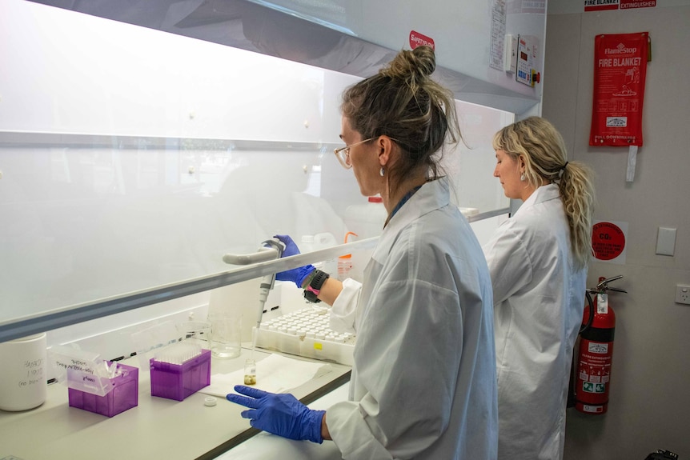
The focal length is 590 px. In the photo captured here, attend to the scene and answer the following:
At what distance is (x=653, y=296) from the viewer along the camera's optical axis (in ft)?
9.30

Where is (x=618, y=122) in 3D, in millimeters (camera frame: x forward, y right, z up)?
(2826, 1320, 518)

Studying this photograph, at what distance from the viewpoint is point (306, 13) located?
3.68ft

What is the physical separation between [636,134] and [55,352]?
262 centimetres

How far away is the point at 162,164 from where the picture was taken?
119 centimetres

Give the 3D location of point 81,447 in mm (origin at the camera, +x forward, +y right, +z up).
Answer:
(1117, -503, -416)

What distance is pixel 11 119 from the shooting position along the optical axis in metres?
0.98

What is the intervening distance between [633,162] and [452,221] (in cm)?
212

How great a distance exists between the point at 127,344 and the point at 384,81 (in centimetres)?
101

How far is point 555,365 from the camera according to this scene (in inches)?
68.6

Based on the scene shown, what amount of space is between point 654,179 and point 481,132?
3.27 feet

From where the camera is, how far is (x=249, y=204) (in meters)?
1.41

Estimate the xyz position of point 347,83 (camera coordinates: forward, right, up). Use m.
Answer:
(1.68, 0.01, 0.42)

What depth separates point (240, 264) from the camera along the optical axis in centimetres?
126

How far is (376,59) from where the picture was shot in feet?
4.68

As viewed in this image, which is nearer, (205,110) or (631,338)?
(205,110)

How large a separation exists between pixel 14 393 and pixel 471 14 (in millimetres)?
1565

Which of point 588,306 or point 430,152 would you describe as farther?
point 588,306

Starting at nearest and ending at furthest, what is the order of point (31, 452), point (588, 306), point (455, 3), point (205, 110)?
point (31, 452) < point (205, 110) < point (455, 3) < point (588, 306)

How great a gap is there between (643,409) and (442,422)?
7.74ft

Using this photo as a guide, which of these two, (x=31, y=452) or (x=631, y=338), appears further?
(x=631, y=338)

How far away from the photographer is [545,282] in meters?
1.74

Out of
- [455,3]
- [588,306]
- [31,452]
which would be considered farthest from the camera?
[588,306]
